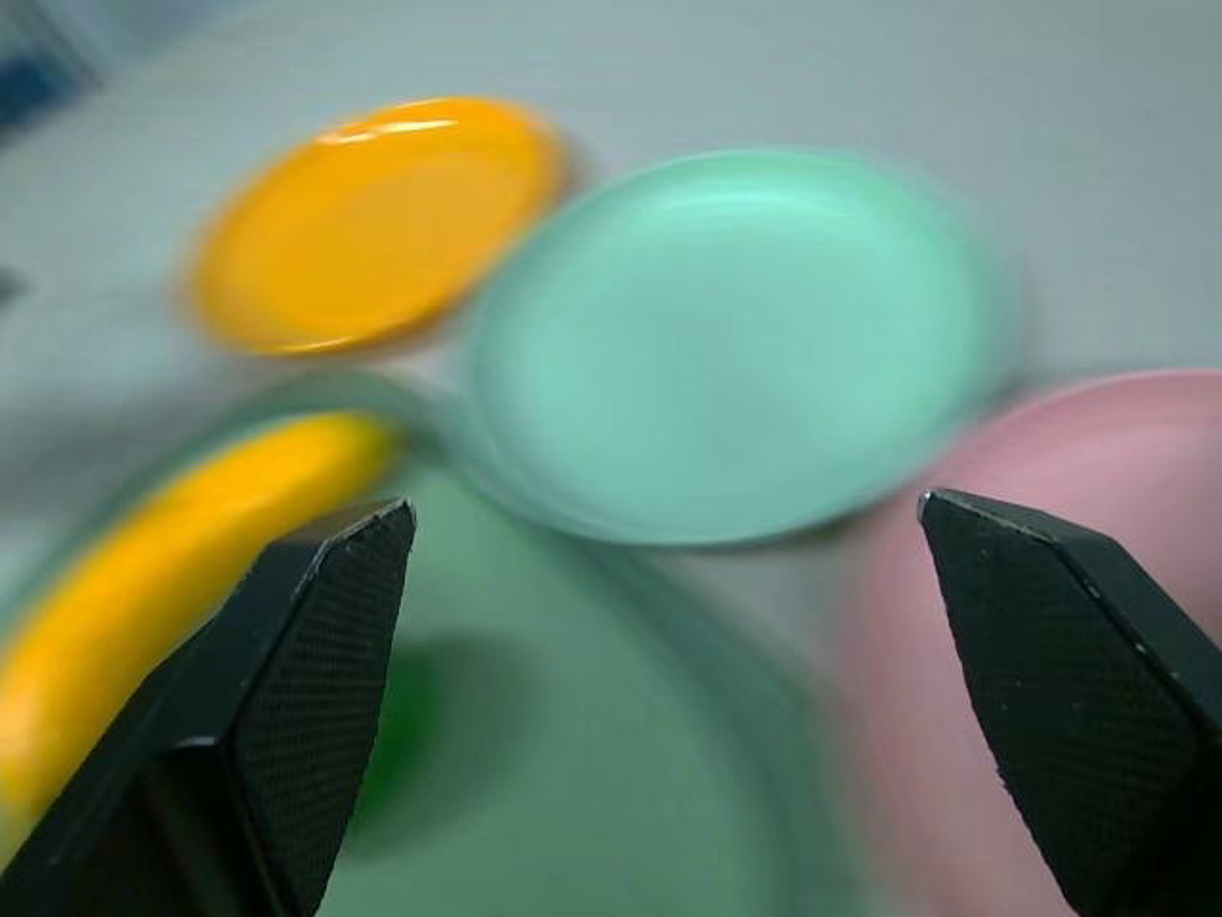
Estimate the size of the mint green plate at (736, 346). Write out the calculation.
Physical span ~ 19.1 cm
Endpoints: (463, 346), (1005, 346)
Span in the image = 1005 - 463 = 542 px
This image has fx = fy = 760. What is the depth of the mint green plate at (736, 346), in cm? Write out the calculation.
Depth = focal length * physical span / span in the image = 760 * 19.1 / 542 = 26.8 cm
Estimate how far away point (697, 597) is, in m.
0.22
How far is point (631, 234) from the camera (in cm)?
31.3
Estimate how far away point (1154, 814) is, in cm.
6.1
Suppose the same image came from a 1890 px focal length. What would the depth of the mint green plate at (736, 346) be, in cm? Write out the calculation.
Depth = focal length * physical span / span in the image = 1890 * 19.1 / 542 = 66.6 cm
